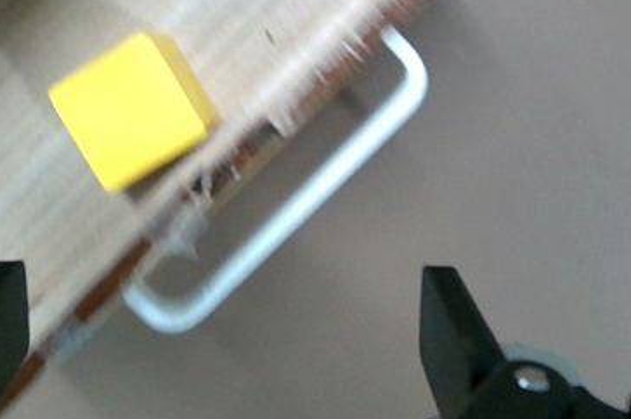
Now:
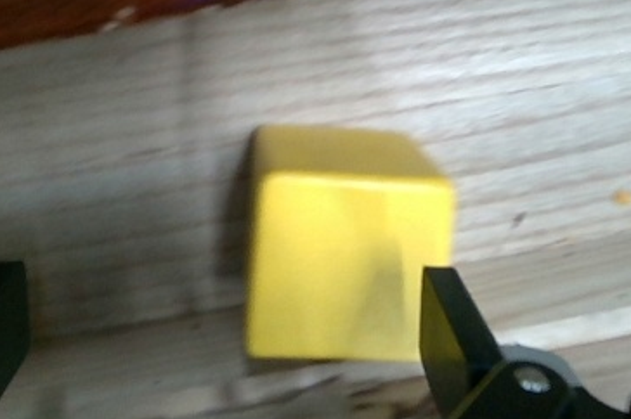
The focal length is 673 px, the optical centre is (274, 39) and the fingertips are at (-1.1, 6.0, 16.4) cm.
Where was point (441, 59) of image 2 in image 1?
out of view
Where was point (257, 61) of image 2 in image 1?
[59, 51]
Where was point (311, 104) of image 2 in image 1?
[103, 52]
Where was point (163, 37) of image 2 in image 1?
[3, 73]
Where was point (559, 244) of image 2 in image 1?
[305, 35]
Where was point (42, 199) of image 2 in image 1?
[1, 206]
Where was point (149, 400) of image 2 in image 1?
[108, 245]
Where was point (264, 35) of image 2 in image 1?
[53, 34]
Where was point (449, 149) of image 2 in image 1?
[202, 25]
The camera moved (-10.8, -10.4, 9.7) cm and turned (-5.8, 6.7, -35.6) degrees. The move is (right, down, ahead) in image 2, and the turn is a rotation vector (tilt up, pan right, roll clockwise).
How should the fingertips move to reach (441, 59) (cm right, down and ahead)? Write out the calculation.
In image 1: out of view, so can't triangulate
Depth: about 21.4 cm
Right of the camera = (x - centre x) * depth / focal length = (441 - 274) * 21.4 / 673 = 5.3 cm
Down from the camera = (y - centre y) * depth / focal length = (59 - 39) * 21.4 / 673 = 0.6 cm
From the fingertips = (right, down, depth) - fingertips = (5.3, 0.6, 21.4) - (-1.1, 6.0, 16.4) = (6.4, -5.4, 5.0) cm
Would closing now pinch that exact spot? no
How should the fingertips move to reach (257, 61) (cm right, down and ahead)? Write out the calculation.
In image 1: (59, 51)
Lens distortion: small
Without the rotation = (59, 51) rotated by (5.8, -6.7, 35.6) degrees = (27, -174)
Disparity in y = -174 - 61 = -235 px
Pixels from centre = -174 - 39 = -213 px
Depth = (focal length * move down - pixels from centre * move ahead) / disparity = (673 * (-10.4) - (-213) * 9.7) / (-235) = (-6999.2 - (-2066.1)) / (-235) = -4933.1 / (-235) = 21.0 cm
Right of the camera = (x - centre x) * depth / focal length = (257 - 274) * 21.0 / 673 = -0.5 cm
Down from the camera = (y - centre y) * depth / focal length = (61 - 39) * 21.0 / 673 = 0.7 cm
From the fingertips = (right, down, depth) - fingertips = (-0.5, 0.7, 21.0) - (-1.1, 6.0, 16.4) = (0.6, -5.3, 4.6) cm
Would closing now pinch that exact spot? no
